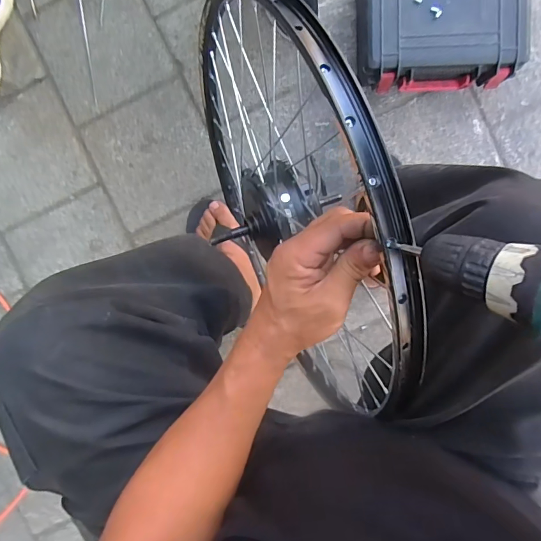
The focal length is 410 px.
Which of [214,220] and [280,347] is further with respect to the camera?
[214,220]

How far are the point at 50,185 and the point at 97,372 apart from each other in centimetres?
59.4

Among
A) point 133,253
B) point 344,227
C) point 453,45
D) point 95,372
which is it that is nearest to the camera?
point 344,227

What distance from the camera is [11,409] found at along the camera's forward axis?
36.3cm

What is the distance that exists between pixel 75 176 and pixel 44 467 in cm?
60.0

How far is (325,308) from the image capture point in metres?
0.317

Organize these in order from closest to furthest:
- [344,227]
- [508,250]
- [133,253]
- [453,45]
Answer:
[508,250] → [344,227] → [133,253] → [453,45]

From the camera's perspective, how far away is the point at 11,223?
82.8 cm

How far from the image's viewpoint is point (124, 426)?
388 millimetres

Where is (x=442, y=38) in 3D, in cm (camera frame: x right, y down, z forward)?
(28.1, -38.1, 64.9)

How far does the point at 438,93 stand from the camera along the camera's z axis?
0.764 meters

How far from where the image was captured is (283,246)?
32.3 cm

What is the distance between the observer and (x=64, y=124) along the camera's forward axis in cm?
81.0

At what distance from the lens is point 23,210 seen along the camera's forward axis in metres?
0.826

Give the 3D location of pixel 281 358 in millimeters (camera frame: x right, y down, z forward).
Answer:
(9, 72, 346)

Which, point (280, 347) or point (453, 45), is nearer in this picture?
point (280, 347)

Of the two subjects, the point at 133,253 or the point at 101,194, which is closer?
the point at 133,253

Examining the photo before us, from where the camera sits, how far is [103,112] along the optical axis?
806mm

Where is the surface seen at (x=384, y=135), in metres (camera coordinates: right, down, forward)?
(0.221, -0.263, 0.780)

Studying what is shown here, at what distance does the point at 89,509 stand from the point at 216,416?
17.3 cm

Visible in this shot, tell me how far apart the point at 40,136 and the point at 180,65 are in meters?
0.319

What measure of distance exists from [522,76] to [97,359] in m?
0.866

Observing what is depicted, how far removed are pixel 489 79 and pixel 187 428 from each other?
718 mm
